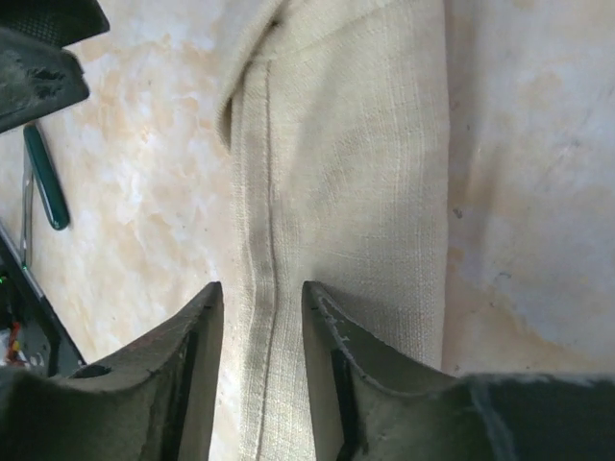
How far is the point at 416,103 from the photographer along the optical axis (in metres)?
0.120

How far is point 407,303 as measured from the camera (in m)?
0.132

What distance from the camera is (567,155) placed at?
0.364 feet

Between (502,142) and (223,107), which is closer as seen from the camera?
(502,142)

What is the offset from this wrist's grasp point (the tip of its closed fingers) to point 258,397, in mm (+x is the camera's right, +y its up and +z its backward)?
(-4, -48, -24)

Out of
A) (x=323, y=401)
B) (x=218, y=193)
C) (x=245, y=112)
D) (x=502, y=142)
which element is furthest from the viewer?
(x=218, y=193)

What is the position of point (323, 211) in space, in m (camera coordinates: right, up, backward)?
(0.005, 0.006, -0.146)

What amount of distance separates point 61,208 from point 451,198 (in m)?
0.286

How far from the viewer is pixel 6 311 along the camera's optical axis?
38.0 centimetres

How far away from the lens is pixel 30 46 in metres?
0.095

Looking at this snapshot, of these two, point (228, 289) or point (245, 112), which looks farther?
point (228, 289)

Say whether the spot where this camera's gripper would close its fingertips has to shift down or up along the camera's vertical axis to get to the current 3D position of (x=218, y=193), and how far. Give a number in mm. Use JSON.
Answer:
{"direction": "up", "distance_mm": 39}

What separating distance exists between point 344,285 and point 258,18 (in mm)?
99

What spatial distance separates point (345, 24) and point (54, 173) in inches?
10.77

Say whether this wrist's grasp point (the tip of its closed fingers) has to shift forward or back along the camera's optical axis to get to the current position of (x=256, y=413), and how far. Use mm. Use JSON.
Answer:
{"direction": "forward", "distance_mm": 26}

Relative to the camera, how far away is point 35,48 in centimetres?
9.6

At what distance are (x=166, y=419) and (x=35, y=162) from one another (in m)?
0.310

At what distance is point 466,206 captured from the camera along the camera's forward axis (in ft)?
0.420

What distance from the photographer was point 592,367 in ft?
0.379

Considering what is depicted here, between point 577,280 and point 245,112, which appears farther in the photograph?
point 245,112

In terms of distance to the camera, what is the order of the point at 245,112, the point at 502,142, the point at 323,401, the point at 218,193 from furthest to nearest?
the point at 218,193
the point at 245,112
the point at 502,142
the point at 323,401

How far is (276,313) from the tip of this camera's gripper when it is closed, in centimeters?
2.3

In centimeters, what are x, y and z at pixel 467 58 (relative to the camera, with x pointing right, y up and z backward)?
(4.5, 4.9, -12.1)

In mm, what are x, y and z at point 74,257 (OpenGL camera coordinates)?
(-182, -21, -309)

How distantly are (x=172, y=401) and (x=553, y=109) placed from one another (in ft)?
0.372

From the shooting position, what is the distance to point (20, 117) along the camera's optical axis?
104mm

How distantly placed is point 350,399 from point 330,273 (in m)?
0.080
